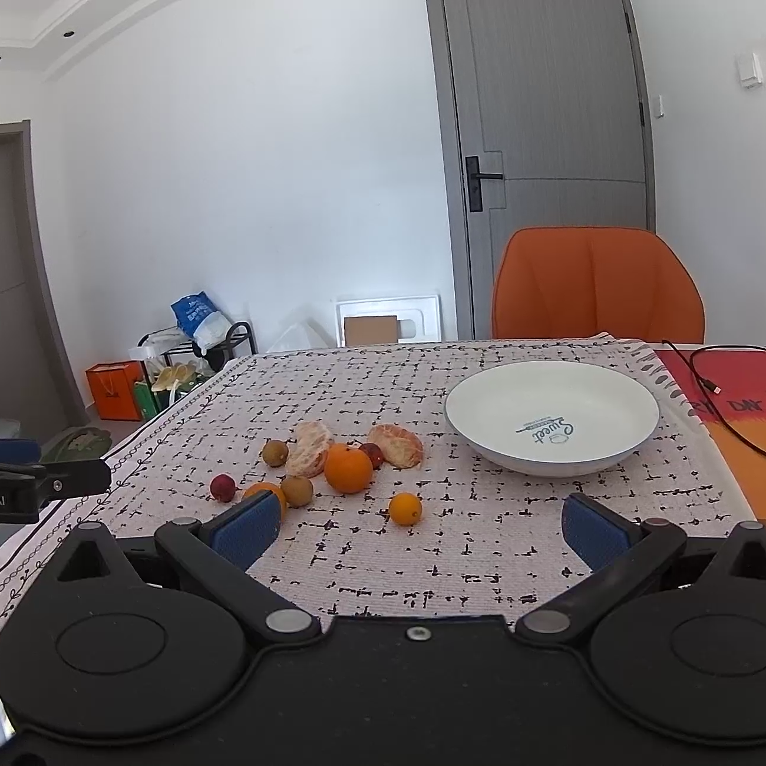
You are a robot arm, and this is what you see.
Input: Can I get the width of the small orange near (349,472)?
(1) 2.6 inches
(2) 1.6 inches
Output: (2)
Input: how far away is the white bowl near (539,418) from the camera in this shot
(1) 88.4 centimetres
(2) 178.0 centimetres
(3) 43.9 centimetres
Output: (3)
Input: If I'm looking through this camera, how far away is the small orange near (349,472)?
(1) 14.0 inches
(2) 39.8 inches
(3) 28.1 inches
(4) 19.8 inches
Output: (1)
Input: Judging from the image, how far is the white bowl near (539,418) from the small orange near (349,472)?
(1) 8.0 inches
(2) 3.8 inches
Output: (1)
